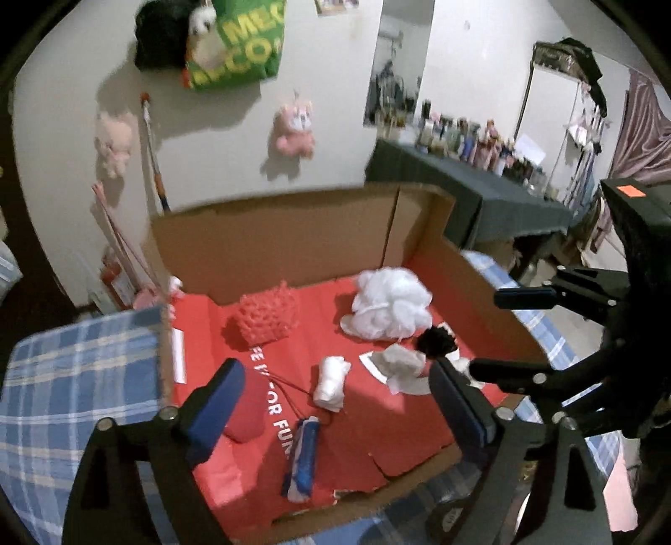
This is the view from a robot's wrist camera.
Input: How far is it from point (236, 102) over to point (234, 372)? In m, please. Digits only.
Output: 1.079
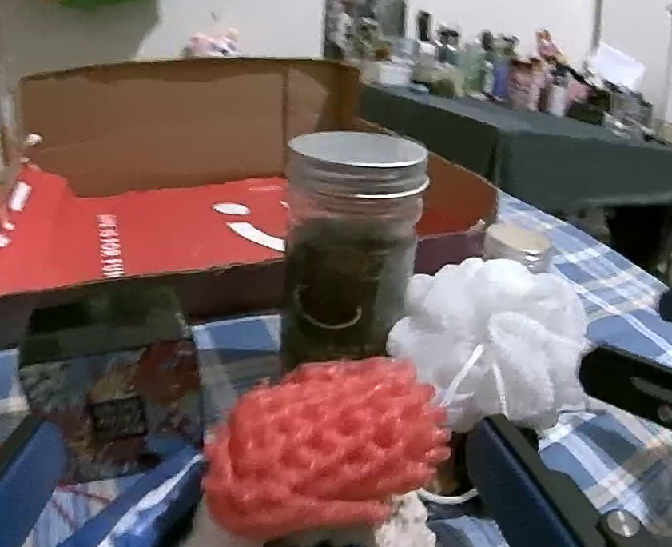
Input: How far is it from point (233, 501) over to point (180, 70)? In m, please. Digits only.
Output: 0.441
